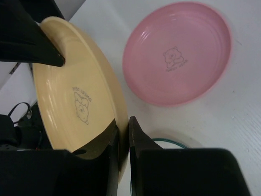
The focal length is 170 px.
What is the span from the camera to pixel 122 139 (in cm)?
11.2

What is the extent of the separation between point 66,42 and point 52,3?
8.7 cm

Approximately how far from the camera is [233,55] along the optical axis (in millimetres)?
264

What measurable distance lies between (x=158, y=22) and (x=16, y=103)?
0.533 meters

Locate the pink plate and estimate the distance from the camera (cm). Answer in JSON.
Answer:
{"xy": [176, 54], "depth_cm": 30.4}

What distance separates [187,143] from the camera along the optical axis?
276mm

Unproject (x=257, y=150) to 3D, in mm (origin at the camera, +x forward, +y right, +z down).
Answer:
(229, 179, 74)

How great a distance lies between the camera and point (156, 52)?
0.325 metres

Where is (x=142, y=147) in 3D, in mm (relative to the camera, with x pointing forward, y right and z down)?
(79, 6, 24)

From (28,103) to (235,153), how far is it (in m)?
0.566

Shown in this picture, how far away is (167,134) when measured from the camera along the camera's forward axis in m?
0.295

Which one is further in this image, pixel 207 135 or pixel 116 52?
pixel 116 52

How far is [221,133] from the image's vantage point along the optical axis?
0.254 metres

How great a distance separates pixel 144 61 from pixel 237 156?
0.229 meters

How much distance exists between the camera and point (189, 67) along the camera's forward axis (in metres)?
0.287

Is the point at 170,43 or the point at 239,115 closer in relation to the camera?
the point at 239,115

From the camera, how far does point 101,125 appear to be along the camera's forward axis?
0.585ft

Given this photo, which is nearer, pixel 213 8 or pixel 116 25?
pixel 213 8
